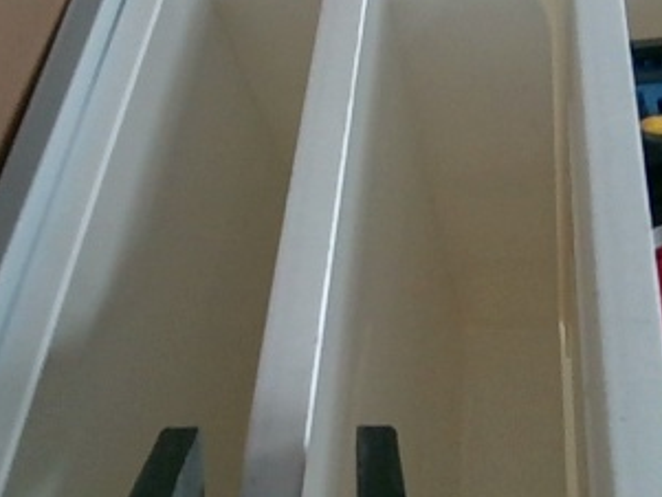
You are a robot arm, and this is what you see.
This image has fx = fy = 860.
is the camera less than 72 millimetres away from the drawer near column 293, row 344
Write 1 for yes and 0 for no.
0
The spot at pixel column 445, row 69 and the spot at pixel column 647, row 126: which is further from the camera? Answer in a sentence.
It's the spot at pixel column 445, row 69.
Estimate how far from the lens the spot at pixel column 64, row 20 is. Roughly is fine. Answer in a sentence.
The camera is 245 millimetres from the spot at pixel column 64, row 20.
How far from the camera would you say the spot at pixel column 368, row 275 is? Roughly is fine. Tell me briefly.
Maybe 220 millimetres.
Tell me the distance from the viewpoint to the spot at pixel column 9, row 385. Roughly is fine. Tell me briefly.
Roughly 193 millimetres.
What's the z-distance of the spot at pixel column 104, row 282 from the camera? Roughly is fine. Answer in a sentence.
Its depth is about 221 millimetres.
